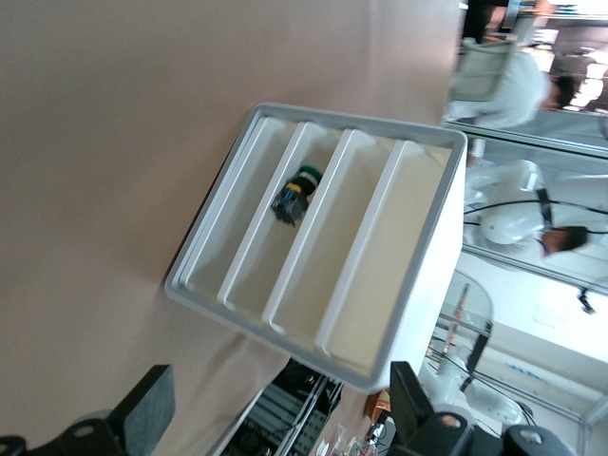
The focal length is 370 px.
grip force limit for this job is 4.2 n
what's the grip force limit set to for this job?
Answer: 4.2 n
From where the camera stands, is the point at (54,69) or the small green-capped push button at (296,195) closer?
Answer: The point at (54,69).
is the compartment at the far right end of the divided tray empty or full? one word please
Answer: empty
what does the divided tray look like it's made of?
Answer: it looks like it's made of molded plastic.
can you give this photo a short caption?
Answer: wrist view of a sorting tray in a robot lab
